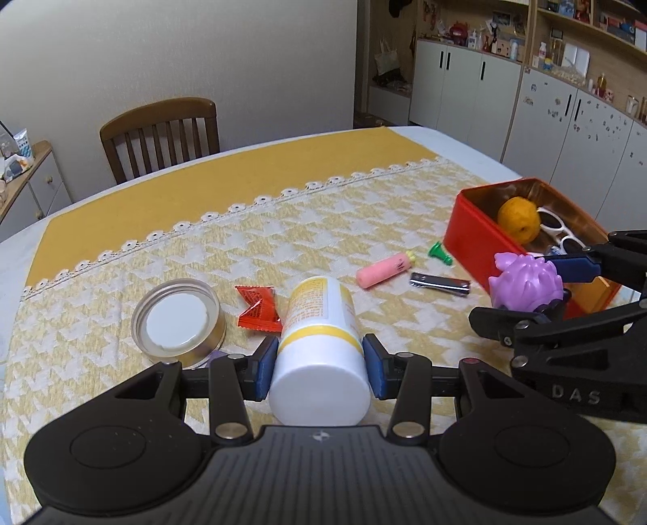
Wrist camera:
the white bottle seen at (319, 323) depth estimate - 5 in
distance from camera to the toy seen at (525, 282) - 6 in
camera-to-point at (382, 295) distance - 10 in
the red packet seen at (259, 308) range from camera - 9 in
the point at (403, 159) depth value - 18 in
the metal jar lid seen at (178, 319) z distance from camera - 8 in
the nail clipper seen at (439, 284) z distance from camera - 10 in
